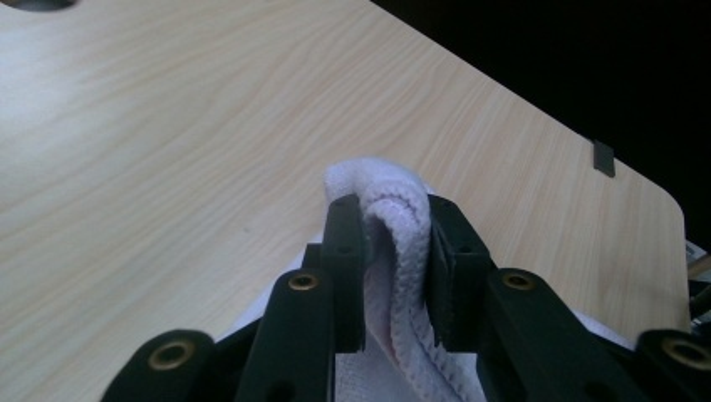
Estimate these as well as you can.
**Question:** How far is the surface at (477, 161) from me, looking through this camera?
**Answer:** ~29.3 cm

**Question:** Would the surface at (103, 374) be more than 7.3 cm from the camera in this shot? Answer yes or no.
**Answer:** yes

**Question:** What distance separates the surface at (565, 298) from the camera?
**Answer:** ~24.1 cm

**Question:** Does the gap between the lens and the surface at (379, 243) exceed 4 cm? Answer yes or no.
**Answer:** yes

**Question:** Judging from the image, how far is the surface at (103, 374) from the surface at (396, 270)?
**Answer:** ~13.8 cm

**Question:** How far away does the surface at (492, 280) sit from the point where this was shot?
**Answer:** ~7.0 cm

